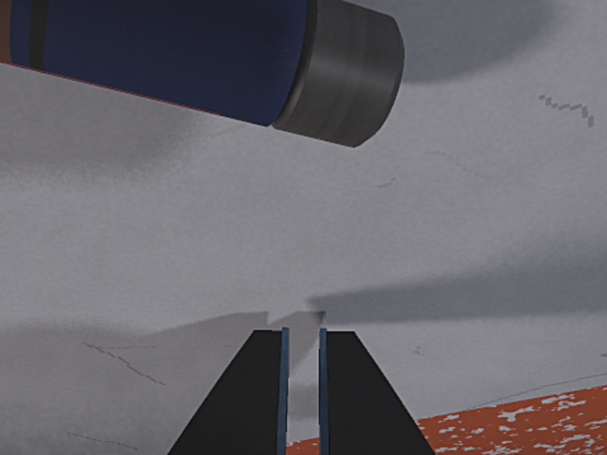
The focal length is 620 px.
| depth of pixel (166, 327) | 11 centimeters |
| depth of pixel (314, 445) | 17 centimeters |
| depth of pixel (568, 372) | 13 centimeters |
| depth of pixel (520, 273) | 10 centimeters |
| depth of pixel (496, 357) | 13 centimeters |
| depth of pixel (583, 305) | 11 centimeters |
